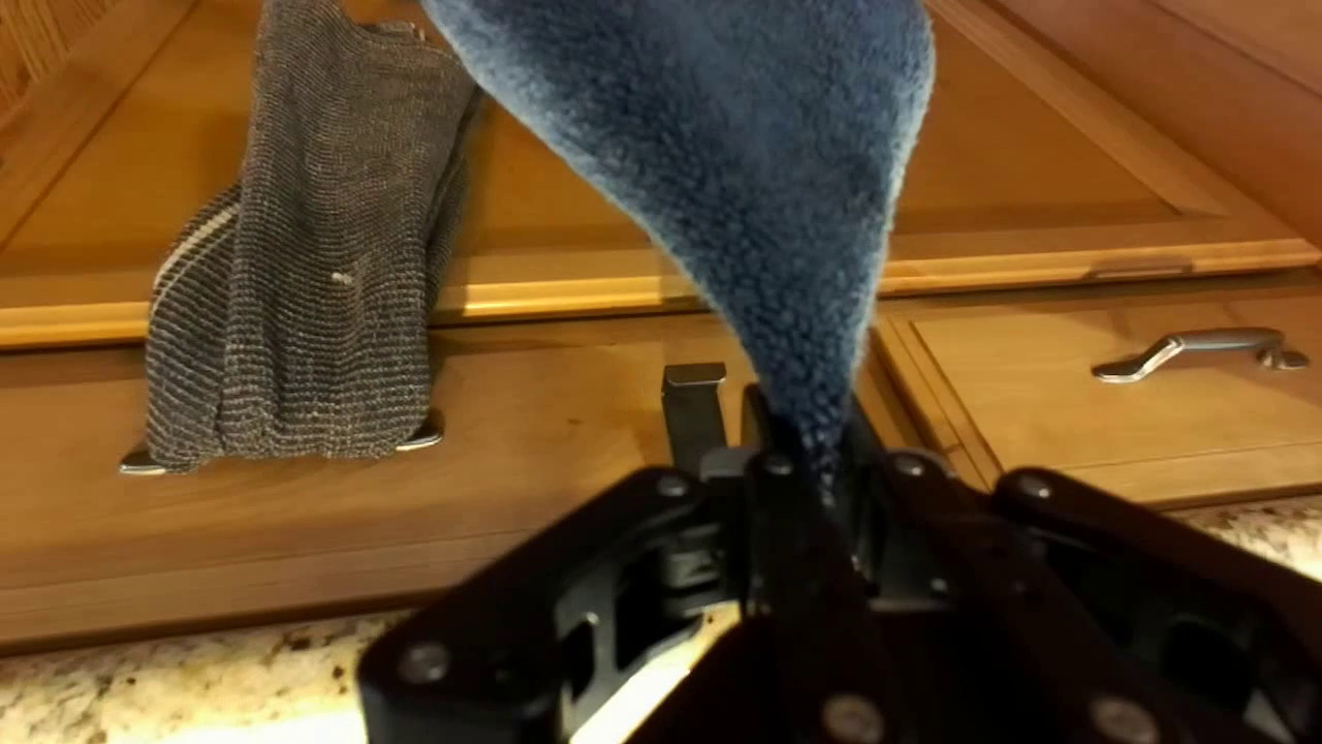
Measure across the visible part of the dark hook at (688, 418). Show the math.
True span ≈ 2.6 cm
Edges: (664, 418), (723, 418)
Span in the image = 723 − 664 = 59 px
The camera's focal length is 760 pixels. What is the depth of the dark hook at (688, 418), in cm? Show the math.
Depth = focal length × true span / span in the image = 760 × 2.6 / 59 = 33.5 cm
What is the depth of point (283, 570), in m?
0.275
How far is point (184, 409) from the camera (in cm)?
29.8
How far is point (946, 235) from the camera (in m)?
0.477
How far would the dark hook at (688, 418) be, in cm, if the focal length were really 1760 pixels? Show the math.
Depth = focal length × true span / span in the image = 1760 × 2.6 / 59 = 77.6 cm
